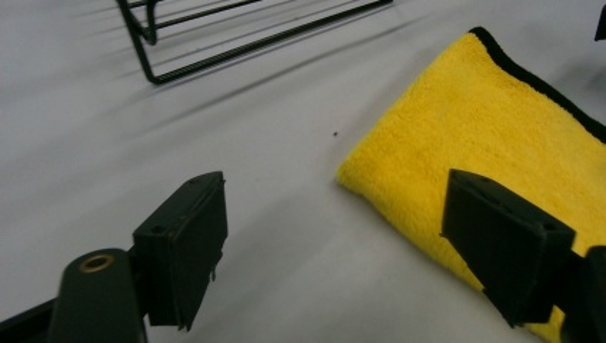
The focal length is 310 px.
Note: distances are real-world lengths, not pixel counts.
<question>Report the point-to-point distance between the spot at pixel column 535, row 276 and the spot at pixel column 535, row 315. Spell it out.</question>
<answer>One centimetre.</answer>
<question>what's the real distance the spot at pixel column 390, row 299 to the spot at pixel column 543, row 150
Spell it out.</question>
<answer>Twelve centimetres.</answer>
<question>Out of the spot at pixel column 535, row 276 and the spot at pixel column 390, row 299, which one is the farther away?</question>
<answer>The spot at pixel column 390, row 299.</answer>
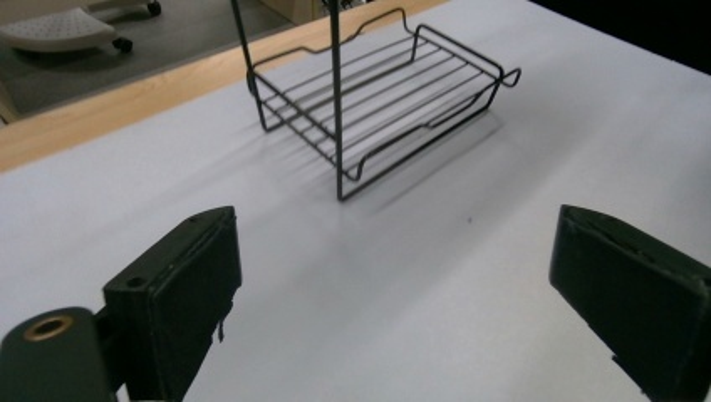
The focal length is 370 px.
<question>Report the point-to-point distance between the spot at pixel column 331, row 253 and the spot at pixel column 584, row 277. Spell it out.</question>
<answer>Nineteen centimetres.</answer>
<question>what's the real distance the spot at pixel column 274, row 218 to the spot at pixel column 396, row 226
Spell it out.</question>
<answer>Nine centimetres.</answer>
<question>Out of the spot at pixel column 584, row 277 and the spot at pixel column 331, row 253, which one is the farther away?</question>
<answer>The spot at pixel column 331, row 253.</answer>
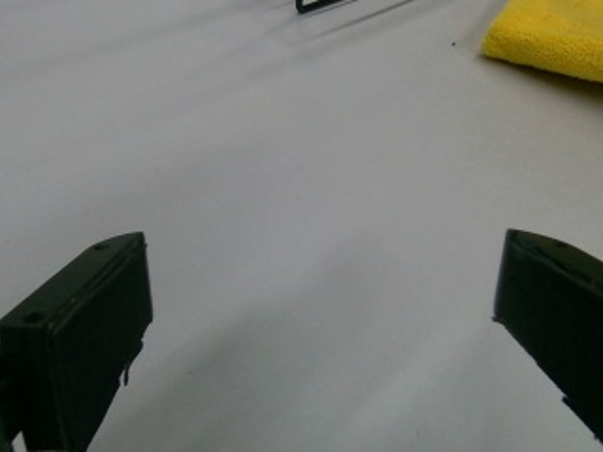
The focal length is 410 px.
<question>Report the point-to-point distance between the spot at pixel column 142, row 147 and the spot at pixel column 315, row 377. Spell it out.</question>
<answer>Twelve centimetres.</answer>
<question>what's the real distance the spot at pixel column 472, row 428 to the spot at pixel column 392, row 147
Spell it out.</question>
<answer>Twelve centimetres.</answer>
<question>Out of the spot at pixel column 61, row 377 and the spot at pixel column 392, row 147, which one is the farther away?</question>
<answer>The spot at pixel column 392, row 147.</answer>
